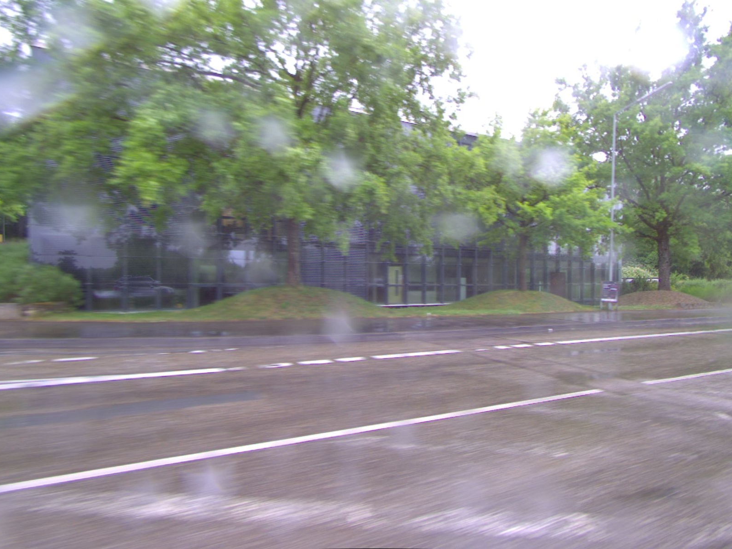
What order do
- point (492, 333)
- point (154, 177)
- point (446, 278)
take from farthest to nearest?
point (446, 278), point (492, 333), point (154, 177)

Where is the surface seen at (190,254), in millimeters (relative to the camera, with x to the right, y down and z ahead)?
(-8101, -883, 21027)

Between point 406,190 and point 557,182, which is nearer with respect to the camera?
point 406,190

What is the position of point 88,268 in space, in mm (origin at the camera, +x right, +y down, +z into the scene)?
(-11575, -241, 19176)

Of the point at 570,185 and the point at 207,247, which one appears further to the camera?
the point at 207,247

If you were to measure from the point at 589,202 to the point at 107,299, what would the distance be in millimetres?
21455

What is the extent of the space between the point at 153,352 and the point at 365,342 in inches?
158

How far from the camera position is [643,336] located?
1118 cm

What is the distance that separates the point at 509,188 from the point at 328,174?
13905 millimetres

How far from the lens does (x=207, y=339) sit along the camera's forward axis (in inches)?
378

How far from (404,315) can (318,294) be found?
119 inches

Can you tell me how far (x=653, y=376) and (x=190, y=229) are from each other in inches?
759

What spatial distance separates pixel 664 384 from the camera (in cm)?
625

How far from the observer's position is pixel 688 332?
481 inches

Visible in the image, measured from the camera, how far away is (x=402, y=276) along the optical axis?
26577mm

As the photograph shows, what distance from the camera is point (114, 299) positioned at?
64.8ft

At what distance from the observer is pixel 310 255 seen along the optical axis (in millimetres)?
23764

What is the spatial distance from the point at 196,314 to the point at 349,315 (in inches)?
177

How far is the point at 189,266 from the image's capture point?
69.0 feet

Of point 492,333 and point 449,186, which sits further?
point 449,186

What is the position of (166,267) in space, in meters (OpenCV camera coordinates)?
(-8.98, -0.29, 20.53)

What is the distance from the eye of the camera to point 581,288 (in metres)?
34.3

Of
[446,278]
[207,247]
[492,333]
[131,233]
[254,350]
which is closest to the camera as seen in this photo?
[254,350]
